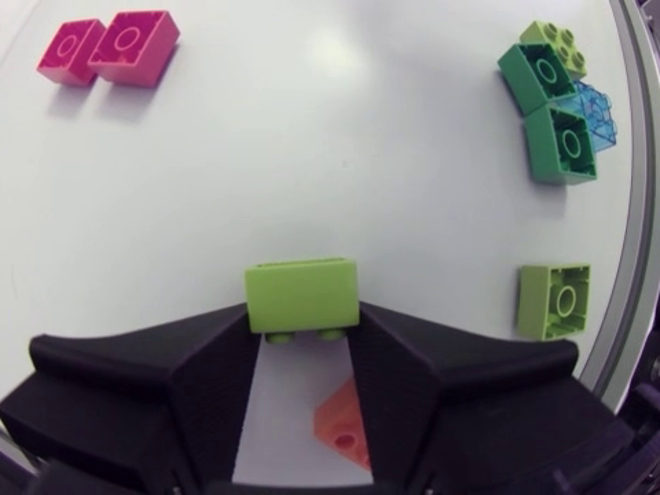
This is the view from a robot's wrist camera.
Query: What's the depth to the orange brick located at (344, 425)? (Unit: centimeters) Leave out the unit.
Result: 9.1
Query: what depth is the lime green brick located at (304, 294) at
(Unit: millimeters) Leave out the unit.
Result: 85
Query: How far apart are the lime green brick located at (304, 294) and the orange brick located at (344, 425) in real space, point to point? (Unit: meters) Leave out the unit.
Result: 0.052
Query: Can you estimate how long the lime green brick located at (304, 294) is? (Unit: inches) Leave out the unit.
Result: 1.2
